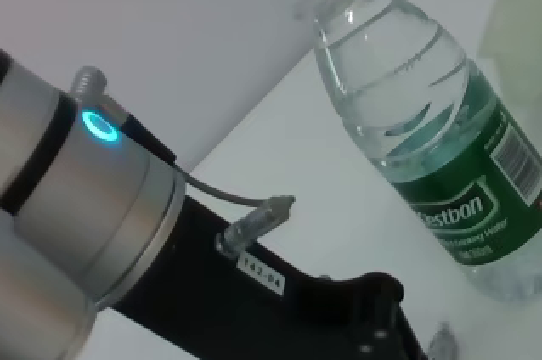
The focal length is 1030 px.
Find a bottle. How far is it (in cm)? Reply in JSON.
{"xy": [425, 118], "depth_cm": 40.7}
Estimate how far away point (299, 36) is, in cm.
91.5
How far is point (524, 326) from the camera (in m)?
0.448
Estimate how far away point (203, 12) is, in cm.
86.4
